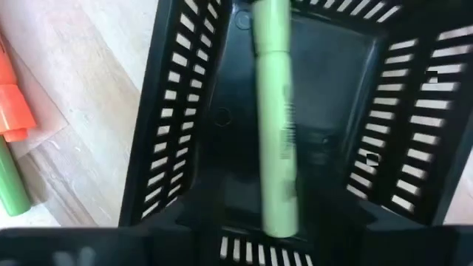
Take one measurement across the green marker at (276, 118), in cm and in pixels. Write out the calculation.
Physical size: about 1.8 cm
Opposite edges: (258, 119), (292, 118)
Apparent size = sqrt((292 - 258)^2 + (119 - 118)^2) = 34 px
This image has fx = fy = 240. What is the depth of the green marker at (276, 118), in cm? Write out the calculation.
Distance = focal length * physical size / apparent size = 240 * 1.8 / 34 = 12.7 cm
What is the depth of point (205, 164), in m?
0.14
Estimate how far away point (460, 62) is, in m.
0.09
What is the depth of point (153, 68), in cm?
8.0
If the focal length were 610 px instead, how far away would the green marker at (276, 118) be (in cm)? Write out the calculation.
Distance = focal length * physical size / apparent size = 610 * 1.8 / 34 = 32.3 cm
